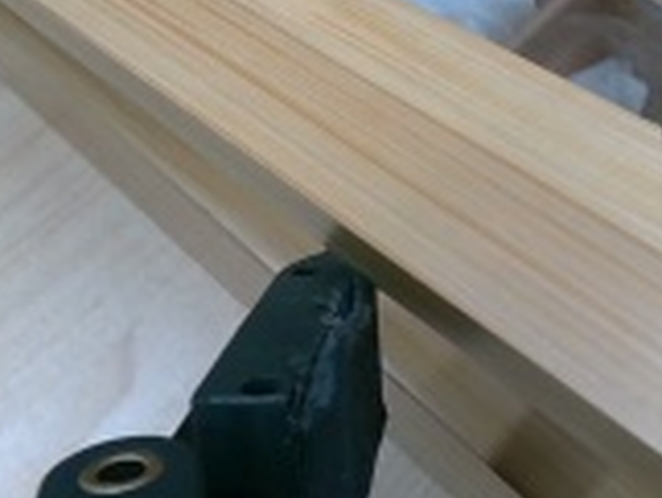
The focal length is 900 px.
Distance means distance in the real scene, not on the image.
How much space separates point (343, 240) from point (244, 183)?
0.02 m

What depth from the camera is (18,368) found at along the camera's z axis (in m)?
0.23

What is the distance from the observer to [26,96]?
25.8cm

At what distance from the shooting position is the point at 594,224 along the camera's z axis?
8.4 centimetres

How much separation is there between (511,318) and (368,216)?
0.02 meters

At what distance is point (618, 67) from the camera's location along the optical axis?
6.48 inches

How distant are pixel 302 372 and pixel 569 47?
102 mm

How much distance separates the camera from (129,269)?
23.6cm

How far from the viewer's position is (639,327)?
3.04 inches

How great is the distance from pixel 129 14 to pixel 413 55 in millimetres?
41

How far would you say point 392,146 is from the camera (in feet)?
0.32

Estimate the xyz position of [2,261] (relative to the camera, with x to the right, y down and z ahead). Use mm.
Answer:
(-80, 4, 245)

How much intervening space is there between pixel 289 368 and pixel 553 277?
26 millimetres

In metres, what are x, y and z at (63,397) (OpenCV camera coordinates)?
(-0.061, 0.035, 0.224)

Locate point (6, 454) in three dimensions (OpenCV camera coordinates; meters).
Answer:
(-0.072, 0.048, 0.220)

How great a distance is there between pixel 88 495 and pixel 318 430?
0.063 ft

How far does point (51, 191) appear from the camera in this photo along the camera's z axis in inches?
9.95

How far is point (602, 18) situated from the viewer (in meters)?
0.16
